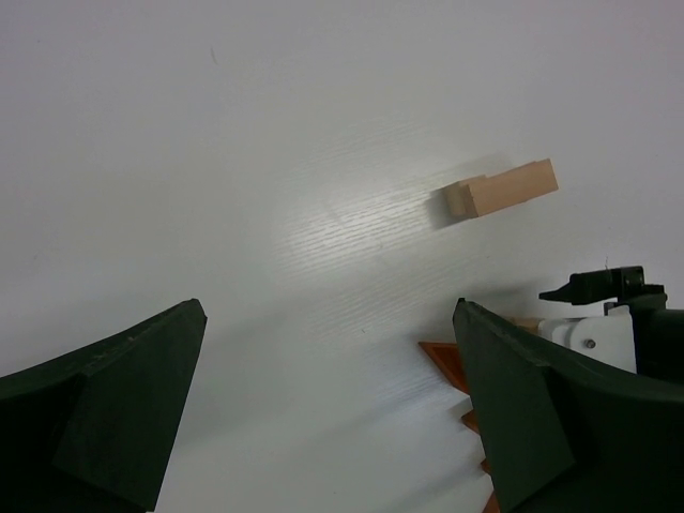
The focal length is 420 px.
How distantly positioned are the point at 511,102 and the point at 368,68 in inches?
5.99

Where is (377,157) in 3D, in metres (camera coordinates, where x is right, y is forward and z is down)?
(0.032, 0.384, -0.090)

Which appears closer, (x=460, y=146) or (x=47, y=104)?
(x=47, y=104)

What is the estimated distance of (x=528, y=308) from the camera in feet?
1.363

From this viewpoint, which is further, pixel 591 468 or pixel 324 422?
pixel 324 422

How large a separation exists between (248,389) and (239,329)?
5.0 centimetres

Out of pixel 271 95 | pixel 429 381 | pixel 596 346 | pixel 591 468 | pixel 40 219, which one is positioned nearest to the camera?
pixel 591 468

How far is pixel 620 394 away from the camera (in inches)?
2.43

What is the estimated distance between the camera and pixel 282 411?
1.158ft

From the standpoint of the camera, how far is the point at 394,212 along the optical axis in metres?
0.386

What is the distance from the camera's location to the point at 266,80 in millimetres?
362

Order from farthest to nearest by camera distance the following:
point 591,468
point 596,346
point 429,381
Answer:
point 429,381, point 596,346, point 591,468

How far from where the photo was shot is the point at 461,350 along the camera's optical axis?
0.461 ft

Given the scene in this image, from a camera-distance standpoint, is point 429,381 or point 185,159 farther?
point 429,381

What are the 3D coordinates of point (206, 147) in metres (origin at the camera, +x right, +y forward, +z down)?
(-0.113, 0.347, -0.090)

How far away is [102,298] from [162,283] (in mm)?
45

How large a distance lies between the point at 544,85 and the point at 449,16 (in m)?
0.123

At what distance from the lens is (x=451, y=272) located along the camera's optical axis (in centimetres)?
39.7

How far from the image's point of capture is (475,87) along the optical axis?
41.3cm

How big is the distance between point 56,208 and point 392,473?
1.165 feet

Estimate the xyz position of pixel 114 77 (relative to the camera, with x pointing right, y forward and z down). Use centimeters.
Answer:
(-18.1, 33.2, -14.2)

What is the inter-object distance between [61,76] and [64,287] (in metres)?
0.163

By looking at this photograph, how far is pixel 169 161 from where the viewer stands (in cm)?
34.0
